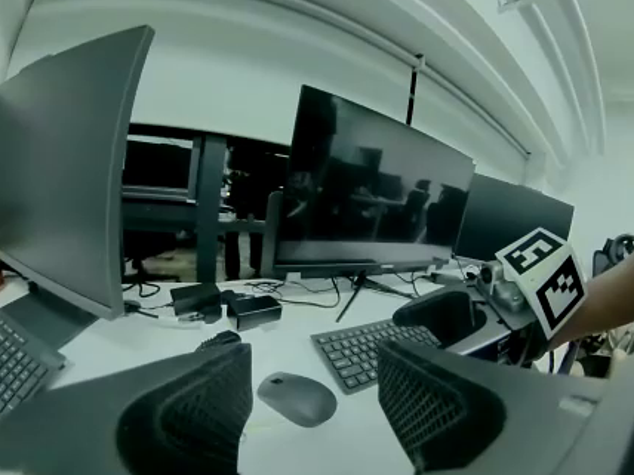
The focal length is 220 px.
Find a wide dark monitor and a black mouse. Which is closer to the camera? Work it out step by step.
Wide dark monitor: at (375, 194), depth: about 49.7 cm
Black mouse: at (297, 397), depth: about 25.8 cm
Comparison: 25.8 < 49.7
Closer to the camera: black mouse
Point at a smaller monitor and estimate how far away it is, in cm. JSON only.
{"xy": [504, 212], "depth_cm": 68.2}
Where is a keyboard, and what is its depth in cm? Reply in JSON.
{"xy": [350, 352], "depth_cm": 36.7}
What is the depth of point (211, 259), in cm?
82.3
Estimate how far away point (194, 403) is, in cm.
5.6
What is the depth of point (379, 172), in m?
0.48
